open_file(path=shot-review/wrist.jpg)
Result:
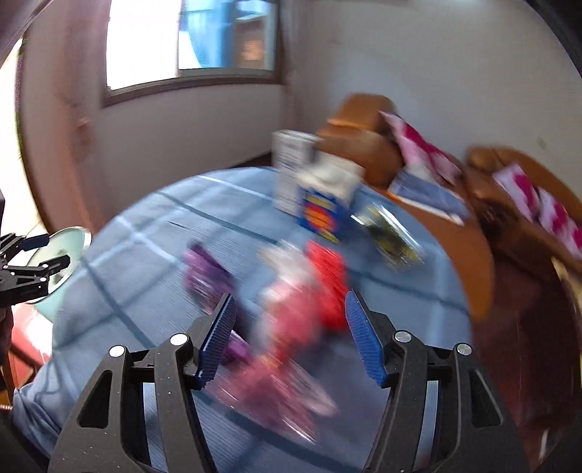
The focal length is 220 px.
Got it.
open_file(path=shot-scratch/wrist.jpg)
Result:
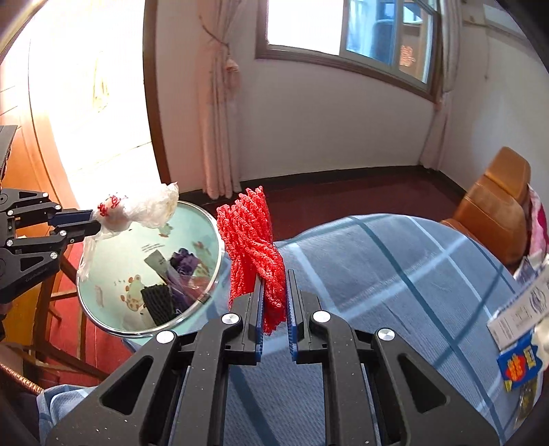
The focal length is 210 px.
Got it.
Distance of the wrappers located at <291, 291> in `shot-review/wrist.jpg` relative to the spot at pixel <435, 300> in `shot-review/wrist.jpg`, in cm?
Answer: 18.3
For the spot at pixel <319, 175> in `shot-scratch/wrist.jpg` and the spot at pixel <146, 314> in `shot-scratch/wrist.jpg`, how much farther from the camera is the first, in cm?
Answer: 119.9
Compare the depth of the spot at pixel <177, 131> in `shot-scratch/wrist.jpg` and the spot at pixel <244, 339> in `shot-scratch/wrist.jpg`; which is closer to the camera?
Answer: spot at pixel <244, 339> in `shot-scratch/wrist.jpg`
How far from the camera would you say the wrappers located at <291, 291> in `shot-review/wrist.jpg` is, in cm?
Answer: 19.0
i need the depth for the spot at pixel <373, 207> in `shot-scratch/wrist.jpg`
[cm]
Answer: 140.7
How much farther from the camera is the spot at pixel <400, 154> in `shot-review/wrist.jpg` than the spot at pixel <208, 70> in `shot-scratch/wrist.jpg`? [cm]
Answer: 41.9
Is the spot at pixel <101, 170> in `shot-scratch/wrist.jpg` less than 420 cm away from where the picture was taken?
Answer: Yes
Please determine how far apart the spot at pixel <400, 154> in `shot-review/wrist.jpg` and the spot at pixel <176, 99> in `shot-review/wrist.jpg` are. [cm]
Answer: 148.2
